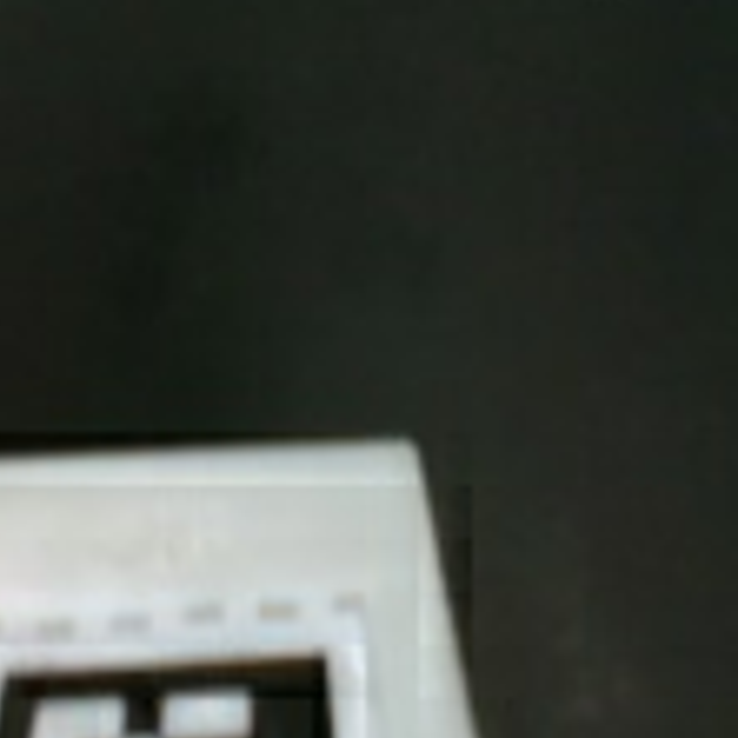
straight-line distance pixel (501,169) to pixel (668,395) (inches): 1.1
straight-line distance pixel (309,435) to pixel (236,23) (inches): 1.2
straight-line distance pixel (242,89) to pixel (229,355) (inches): 0.7
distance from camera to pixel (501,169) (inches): 5.2
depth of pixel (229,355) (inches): 5.2
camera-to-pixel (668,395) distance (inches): 5.5
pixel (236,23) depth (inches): 4.9
